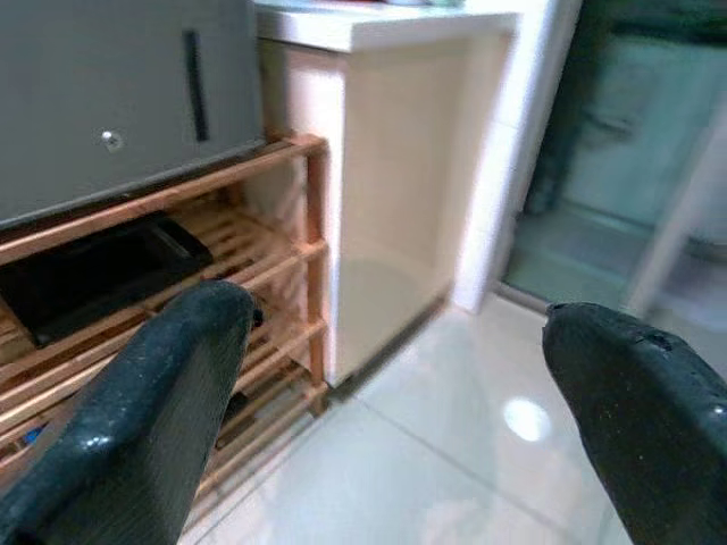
Between the surface at (550,56) and the surface at (436,317), which is further from where the shot was taken? The surface at (436,317) is the farther one.
What's the distance from my viewpoint to the surface at (716,443)? The camera is 58 mm from the surface at (716,443).
Given the surface at (226,97) and the surface at (326,346), return the one farther from the camera. the surface at (326,346)
